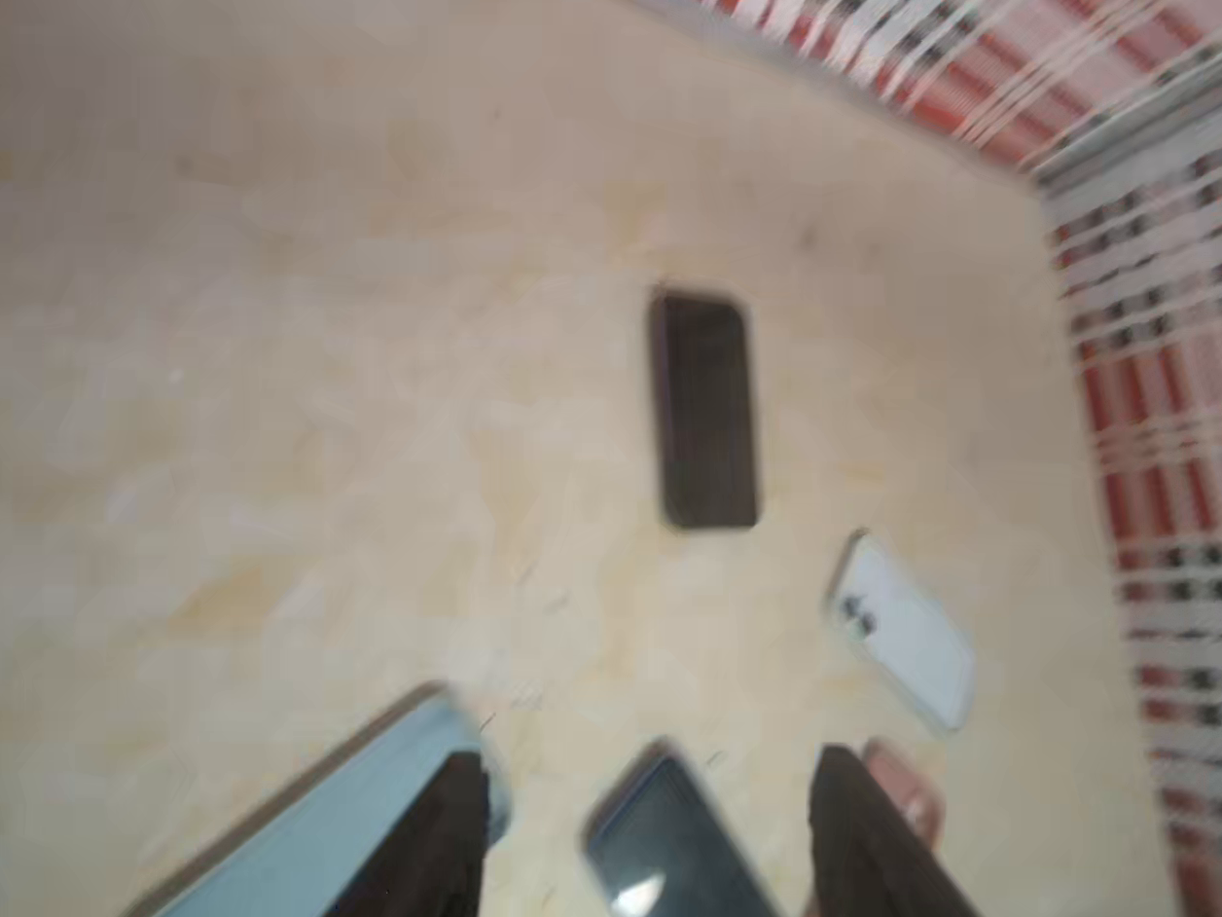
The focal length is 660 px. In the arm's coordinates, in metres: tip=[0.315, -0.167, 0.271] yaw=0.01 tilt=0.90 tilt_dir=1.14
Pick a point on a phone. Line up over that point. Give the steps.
Phone: at (697, 327)
Going straight down, the gripper lands at: (383, 697)
Offset right in the picture ~ 0.172 m
Offset up in the picture ~ 0.211 m
Picture right, in the arm's axes = (cos(yaw), sin(yaw)) = (cos(0.01), sin(0.01)) = (1.000, 0.010)
Picture up, in the arm's axes = (-sin(yaw), cos(yaw)) = (-0.010, 1.000)
Move = offset right * picture right + offset up * picture up = 0.172 * (1.000, 0.010) + 0.211 * (-0.010, 1.000) = (0.170, 0.213) m
New position = tip + move = (0.315, -0.167) + (0.170, 0.213) = (0.485, 0.046) m
Length of the move = sqrt(0.170**2 + 0.213**2) = 0.273 m
Lined up to begin with (within 0.02 m)? 0.273 >= 0.02, so no
